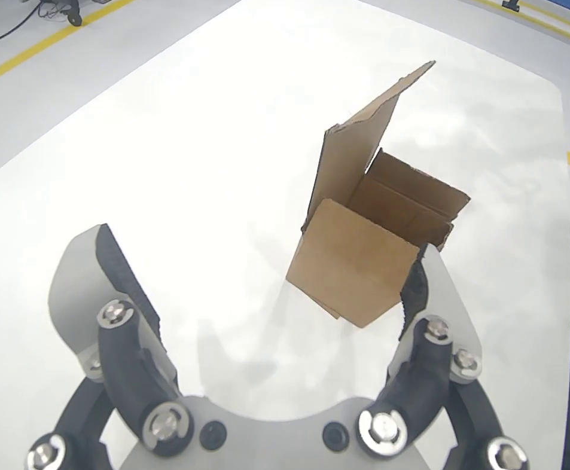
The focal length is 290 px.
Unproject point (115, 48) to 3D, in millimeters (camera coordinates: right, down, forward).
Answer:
(-907, -997, 1447)

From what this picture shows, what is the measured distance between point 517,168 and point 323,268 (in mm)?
343

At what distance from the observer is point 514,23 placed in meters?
2.014

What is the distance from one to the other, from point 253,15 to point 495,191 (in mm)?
480

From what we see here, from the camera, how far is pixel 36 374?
0.201 meters

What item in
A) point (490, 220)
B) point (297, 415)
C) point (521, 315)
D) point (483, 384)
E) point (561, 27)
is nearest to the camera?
point (297, 415)

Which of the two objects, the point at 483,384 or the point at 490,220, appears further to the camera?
the point at 490,220

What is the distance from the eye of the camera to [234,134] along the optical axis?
0.342m

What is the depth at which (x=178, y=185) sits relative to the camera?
0.297m

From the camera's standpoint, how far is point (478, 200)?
13.32 inches

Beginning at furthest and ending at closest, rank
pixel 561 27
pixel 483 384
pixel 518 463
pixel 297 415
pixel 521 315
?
pixel 561 27
pixel 521 315
pixel 483 384
pixel 297 415
pixel 518 463

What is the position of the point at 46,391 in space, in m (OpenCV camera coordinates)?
(-0.177, 0.116, 0.197)

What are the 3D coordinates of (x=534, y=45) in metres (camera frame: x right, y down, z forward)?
(1.737, -1.319, 1.868)

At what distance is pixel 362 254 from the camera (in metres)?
0.180

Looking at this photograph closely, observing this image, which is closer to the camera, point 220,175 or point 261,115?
point 220,175

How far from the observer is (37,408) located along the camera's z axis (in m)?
0.191

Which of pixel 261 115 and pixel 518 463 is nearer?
pixel 518 463

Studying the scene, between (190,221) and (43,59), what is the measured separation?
1831mm

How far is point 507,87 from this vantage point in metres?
0.471

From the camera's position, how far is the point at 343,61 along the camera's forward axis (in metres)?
0.447

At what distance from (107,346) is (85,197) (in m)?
0.268

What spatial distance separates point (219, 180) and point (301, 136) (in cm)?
12.0

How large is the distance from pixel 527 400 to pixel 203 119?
1.428 ft
